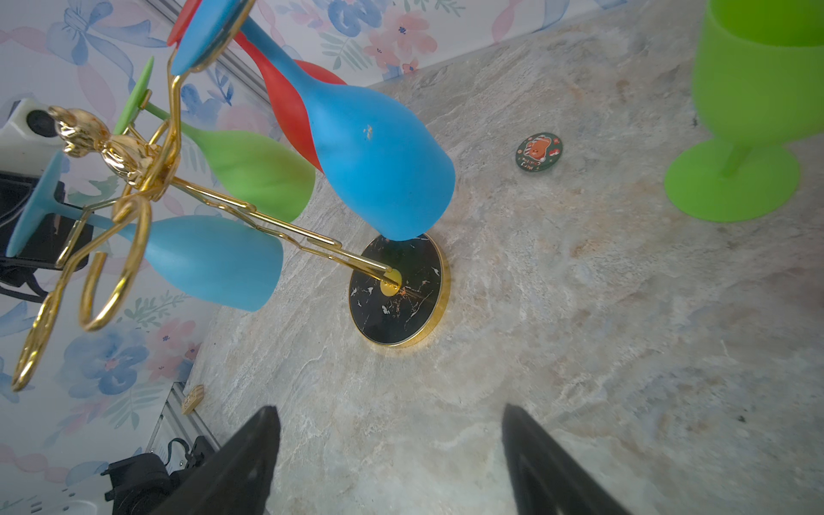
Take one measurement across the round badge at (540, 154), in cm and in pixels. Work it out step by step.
Physical span ≈ 4.5 cm
Edges: (529, 137), (549, 167)
Span in the image = √((549 - 529)² + (167 - 137)²) = 36 px
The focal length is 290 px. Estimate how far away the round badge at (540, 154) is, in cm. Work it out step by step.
Distance = focal length · physical span / span in the image = 290 · 4.5 / 36 = 36.2 cm
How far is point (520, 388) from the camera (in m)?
0.282
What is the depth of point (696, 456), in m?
0.206
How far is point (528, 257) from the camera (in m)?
0.314
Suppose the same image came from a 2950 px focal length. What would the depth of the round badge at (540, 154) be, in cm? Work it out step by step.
Distance = focal length · physical span / span in the image = 2950 · 4.5 / 36 = 368.8 cm
